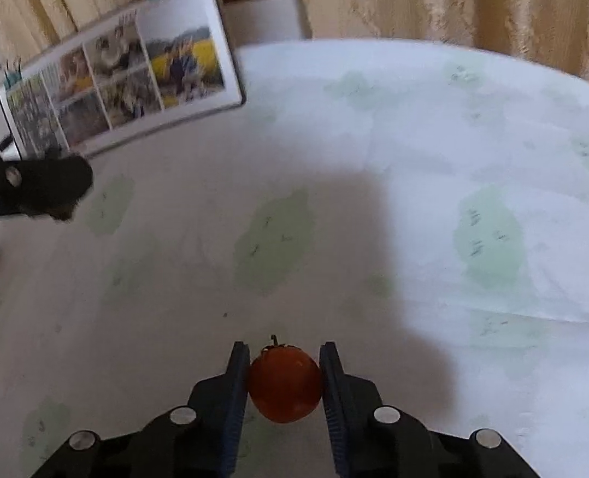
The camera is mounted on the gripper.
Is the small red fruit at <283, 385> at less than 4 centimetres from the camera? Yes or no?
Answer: no
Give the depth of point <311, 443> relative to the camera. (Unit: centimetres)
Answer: about 11.7 centimetres
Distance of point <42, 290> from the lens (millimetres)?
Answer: about 204 millimetres
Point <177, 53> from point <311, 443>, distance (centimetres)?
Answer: about 33.1 centimetres
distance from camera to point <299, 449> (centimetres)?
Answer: about 11.6 centimetres
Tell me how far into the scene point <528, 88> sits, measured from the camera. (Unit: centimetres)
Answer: about 26.0 centimetres
